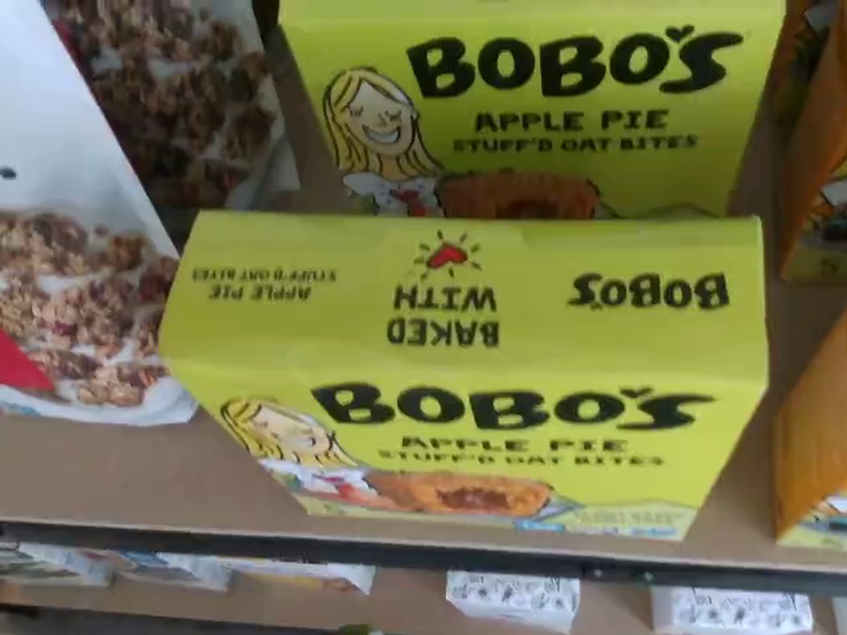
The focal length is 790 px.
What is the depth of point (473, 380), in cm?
20.2
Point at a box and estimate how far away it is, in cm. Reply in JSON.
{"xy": [527, 373], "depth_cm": 19.7}
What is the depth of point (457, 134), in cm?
29.8
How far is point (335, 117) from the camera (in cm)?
29.8
